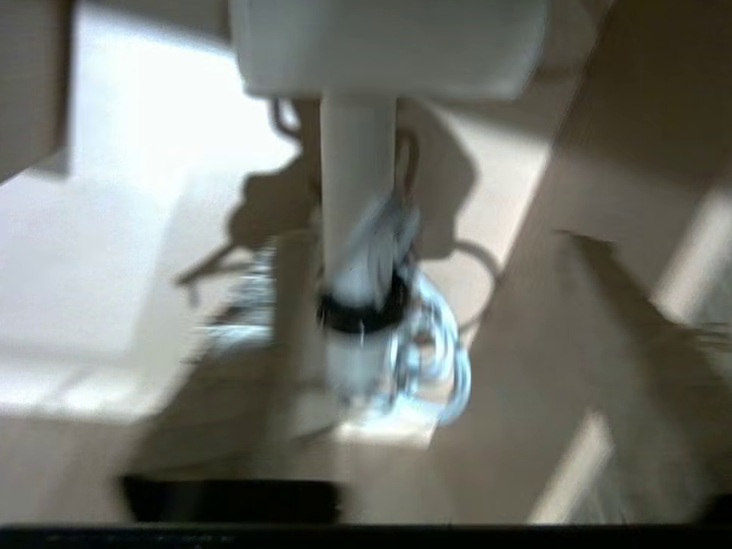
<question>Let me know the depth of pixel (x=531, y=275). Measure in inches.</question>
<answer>Close to 8.5 inches.</answer>
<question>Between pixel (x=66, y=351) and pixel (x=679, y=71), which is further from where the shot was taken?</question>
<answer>pixel (x=66, y=351)</answer>
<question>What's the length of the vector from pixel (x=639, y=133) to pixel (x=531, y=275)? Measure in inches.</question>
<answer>That's roughly 2.9 inches.</answer>
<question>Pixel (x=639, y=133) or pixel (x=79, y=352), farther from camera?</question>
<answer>Pixel (x=79, y=352) sits farther back.</answer>
